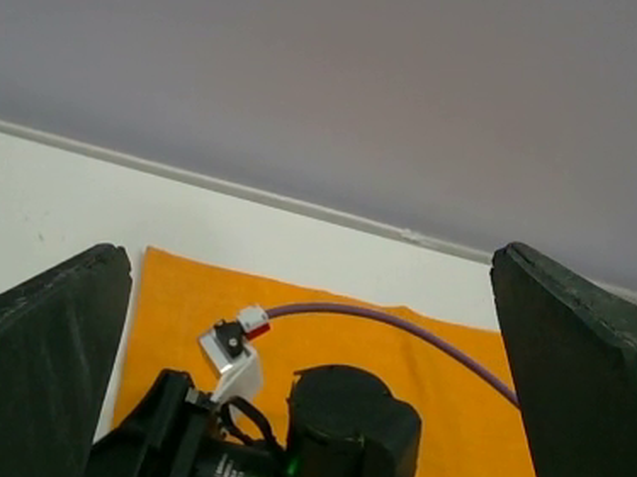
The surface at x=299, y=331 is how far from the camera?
Roughly 65.2 centimeters from the viewpoint.
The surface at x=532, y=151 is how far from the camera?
Roughly 79.0 centimeters from the viewpoint.
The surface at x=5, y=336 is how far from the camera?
Roughly 9.8 centimeters from the viewpoint.
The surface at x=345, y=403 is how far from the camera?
Roughly 36.6 centimeters from the viewpoint.
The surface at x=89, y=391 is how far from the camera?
Roughly 13.1 centimeters from the viewpoint.
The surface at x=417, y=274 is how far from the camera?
Roughly 79.3 centimeters from the viewpoint.
